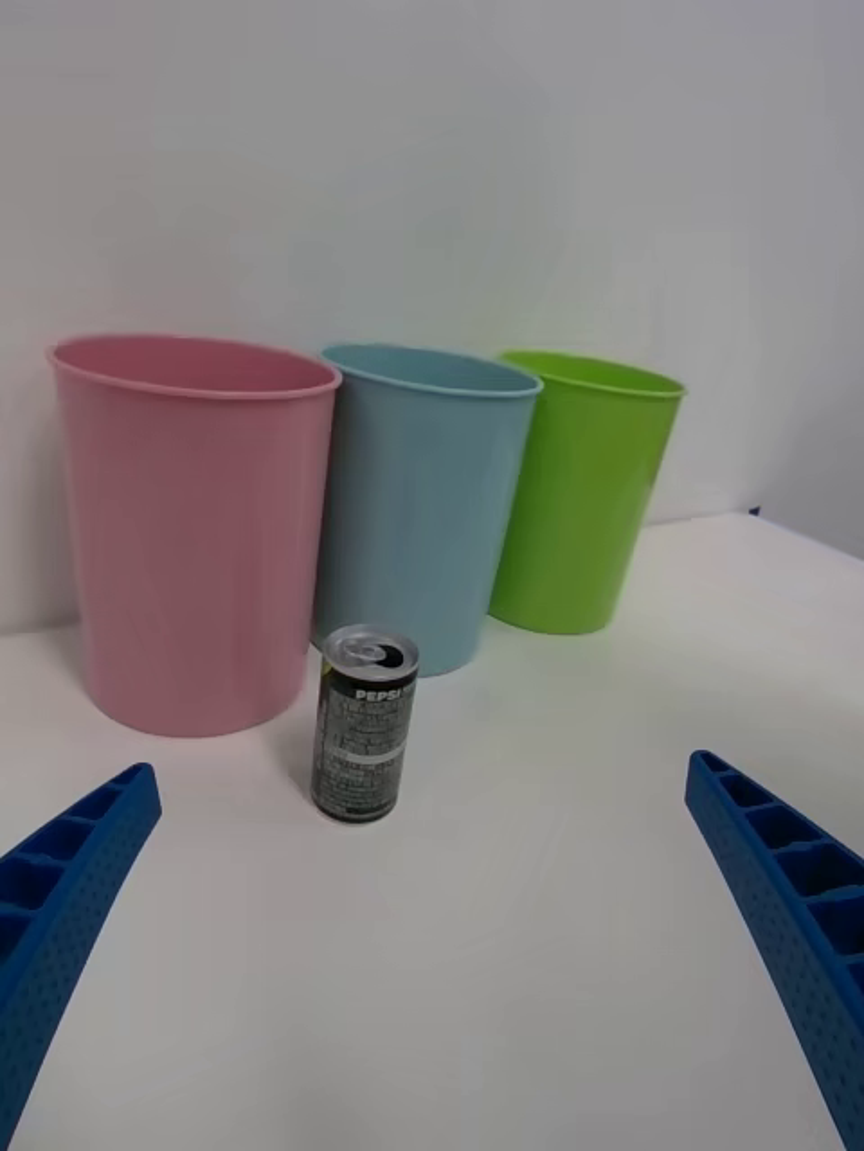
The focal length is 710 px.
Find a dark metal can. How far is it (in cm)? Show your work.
Location: (366, 723)
Opposite edges: (356, 821), (372, 626)
Apparent size = √((372 - 356)² + (821 - 626)²) = 196 px
Real size ≈ 11.1 cm
Depth = focal length × real size / apparent size = 710 × 11.1 / 196 = 40.2 cm
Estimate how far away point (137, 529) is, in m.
0.39
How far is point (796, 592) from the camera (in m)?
0.81
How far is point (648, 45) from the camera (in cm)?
60.0
